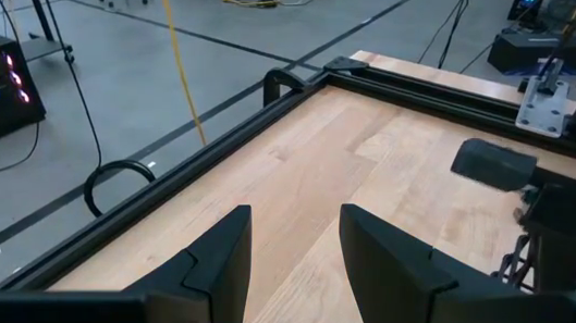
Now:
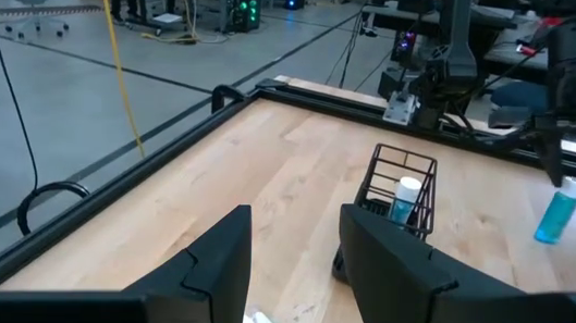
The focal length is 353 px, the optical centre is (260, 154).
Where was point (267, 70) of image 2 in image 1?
[353, 34]
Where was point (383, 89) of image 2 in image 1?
[497, 60]
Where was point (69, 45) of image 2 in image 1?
[152, 12]
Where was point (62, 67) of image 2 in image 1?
[144, 36]
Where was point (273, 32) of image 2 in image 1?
out of view
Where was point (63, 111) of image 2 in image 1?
[141, 81]
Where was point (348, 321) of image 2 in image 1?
out of view
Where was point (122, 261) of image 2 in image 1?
out of view
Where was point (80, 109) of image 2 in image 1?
[156, 79]
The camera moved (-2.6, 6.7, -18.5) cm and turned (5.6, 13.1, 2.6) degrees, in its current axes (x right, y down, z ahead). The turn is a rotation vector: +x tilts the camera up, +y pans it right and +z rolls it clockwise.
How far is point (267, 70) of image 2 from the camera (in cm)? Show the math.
In image 1: (353, 34)
Lens distortion: small
With the camera's turn undone = (353, 34) rotated by (-5.6, -13.1, -2.6) degrees = (264, 72)
Disparity in x = 264 − 267 = -3 px, too small to triangulate
Depth ≈ 344.9 cm
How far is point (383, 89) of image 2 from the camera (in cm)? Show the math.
In image 1: (497, 60)
Lens distortion: small
With the camera's turn undone = (497, 60) rotated by (-5.6, -13.1, -2.6) degrees = (388, 97)
Disparity in y = 97 − 89 = 8 px, too small to triangulate
Depth ≈ 305.9 cm
